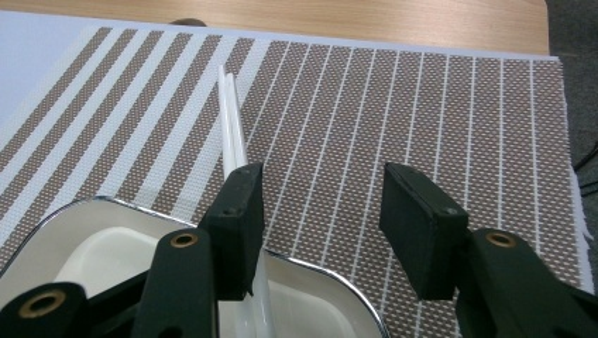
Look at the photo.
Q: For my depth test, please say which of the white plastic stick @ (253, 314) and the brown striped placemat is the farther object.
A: brown striped placemat
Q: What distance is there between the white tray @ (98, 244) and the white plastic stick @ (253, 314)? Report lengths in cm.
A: 8.3
